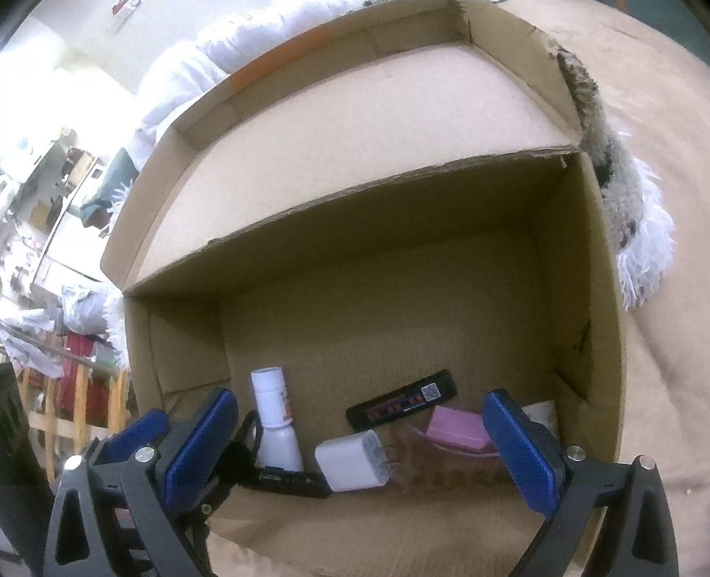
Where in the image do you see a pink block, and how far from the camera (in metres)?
(455, 431), 0.163 metres

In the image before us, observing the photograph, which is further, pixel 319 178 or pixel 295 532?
pixel 295 532

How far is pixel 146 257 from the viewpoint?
176mm

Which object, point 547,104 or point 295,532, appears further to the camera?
point 295,532

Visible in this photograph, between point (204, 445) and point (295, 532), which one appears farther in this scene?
point (295, 532)

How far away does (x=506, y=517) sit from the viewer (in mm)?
118

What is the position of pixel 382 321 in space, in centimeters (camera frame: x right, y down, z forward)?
(1.9, 2.3, 20.5)

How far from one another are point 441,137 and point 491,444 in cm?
18.2

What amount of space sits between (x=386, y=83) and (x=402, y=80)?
0.01m

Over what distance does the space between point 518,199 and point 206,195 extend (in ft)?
0.59

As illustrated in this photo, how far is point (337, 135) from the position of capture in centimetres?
13.1

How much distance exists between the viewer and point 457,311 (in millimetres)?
185

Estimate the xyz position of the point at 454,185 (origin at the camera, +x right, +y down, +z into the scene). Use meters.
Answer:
(0.037, -0.039, 0.101)

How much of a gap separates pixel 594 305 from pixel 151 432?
0.27 metres

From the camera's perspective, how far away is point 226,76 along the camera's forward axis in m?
0.47

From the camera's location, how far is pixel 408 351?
19.6 centimetres

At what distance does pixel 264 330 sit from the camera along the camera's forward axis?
0.804 ft

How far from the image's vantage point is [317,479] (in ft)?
0.62
